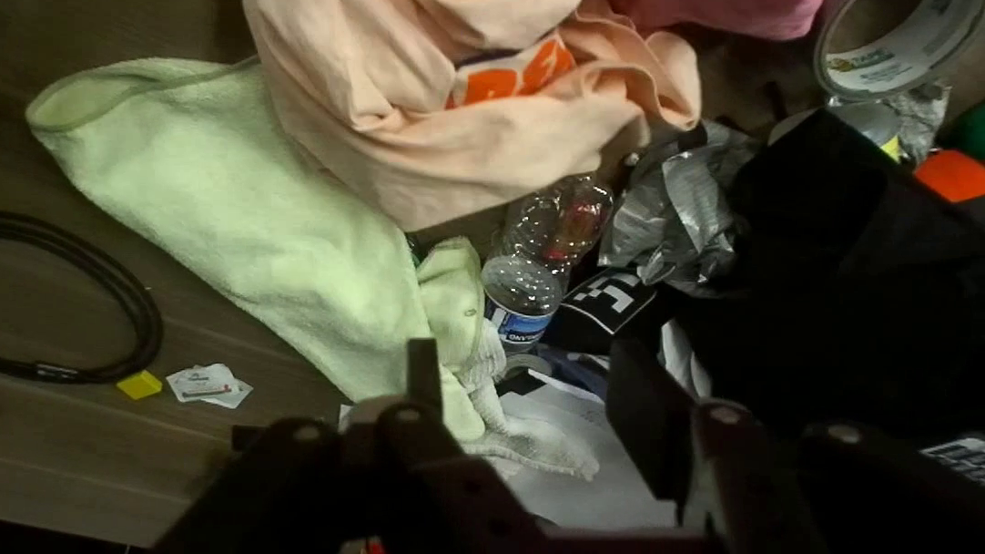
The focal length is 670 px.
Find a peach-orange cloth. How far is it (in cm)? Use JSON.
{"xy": [461, 73], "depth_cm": 32.9}
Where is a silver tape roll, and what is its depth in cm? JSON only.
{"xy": [886, 66], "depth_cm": 40.1}
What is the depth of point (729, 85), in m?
0.44
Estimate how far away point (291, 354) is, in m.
0.64
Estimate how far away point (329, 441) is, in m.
0.12
